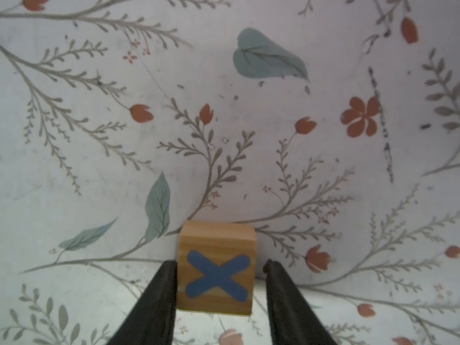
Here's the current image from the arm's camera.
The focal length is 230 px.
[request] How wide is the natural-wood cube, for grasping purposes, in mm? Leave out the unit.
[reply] 29
